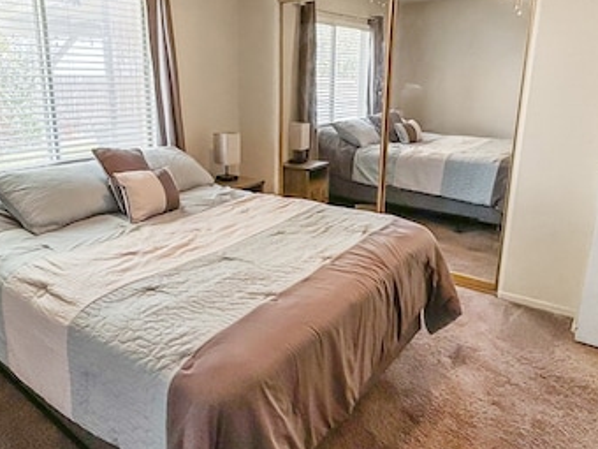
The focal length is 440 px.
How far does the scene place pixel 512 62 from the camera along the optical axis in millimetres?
2851

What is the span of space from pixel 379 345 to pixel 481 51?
7.14ft

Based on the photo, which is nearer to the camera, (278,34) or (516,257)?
(516,257)

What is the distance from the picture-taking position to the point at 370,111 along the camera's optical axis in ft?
11.3

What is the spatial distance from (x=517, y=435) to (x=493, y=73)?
82.7 inches

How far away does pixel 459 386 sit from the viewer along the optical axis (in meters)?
2.25

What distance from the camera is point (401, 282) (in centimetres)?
194

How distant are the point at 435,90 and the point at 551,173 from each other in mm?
936

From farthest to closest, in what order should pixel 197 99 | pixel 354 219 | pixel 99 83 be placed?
pixel 197 99
pixel 99 83
pixel 354 219

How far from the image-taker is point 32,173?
87.6 inches

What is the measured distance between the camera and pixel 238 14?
3.77m

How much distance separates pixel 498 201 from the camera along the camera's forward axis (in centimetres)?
309

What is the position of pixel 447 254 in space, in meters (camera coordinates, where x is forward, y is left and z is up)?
(3.49, -1.06, -0.19)

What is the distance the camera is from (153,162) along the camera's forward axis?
277 cm

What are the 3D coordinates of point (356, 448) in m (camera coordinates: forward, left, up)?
(1.85, -0.20, -0.85)

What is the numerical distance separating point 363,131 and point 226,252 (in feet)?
6.59

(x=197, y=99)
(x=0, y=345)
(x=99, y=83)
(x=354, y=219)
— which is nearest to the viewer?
(x=0, y=345)

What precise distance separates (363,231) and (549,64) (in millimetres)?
1541

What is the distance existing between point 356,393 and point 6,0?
2.68 m

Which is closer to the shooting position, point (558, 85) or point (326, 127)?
point (558, 85)

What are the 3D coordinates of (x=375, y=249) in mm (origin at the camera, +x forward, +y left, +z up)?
(1941, -301, -89)

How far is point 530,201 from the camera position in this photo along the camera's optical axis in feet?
9.48

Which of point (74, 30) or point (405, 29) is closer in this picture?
point (74, 30)
